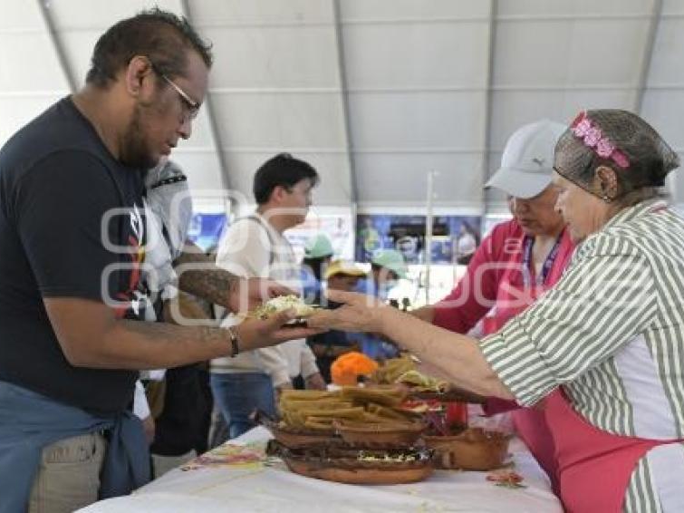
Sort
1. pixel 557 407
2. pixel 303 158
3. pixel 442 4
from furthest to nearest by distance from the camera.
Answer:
pixel 303 158
pixel 442 4
pixel 557 407

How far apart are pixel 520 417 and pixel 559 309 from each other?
3.51ft

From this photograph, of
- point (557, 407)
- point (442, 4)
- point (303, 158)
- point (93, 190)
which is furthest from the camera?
point (303, 158)

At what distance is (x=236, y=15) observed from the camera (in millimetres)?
11067

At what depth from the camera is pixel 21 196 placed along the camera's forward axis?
1.54 metres

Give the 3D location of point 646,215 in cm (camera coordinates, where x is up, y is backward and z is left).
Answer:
(9, -168, -64)

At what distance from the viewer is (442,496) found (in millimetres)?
1724

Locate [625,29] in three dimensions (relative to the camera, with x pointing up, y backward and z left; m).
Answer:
(2.99, -10.61, -3.74)

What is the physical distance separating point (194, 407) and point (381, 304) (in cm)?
186

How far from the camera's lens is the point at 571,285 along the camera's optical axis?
1.60 metres

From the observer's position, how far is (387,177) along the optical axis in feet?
41.5

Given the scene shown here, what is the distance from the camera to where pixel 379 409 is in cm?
213

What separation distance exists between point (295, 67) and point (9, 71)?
423 cm

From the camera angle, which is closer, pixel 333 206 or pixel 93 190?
pixel 93 190

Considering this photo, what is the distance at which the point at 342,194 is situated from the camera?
12729mm

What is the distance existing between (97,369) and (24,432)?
187 millimetres

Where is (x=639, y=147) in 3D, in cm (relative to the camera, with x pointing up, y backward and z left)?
(23, -170, -63)

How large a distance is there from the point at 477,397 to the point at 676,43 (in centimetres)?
978

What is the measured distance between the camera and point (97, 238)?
155cm

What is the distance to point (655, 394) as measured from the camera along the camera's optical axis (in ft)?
5.18

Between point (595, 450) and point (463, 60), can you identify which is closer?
point (595, 450)

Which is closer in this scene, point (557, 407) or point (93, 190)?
point (93, 190)

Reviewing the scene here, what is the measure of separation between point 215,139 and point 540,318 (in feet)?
36.9
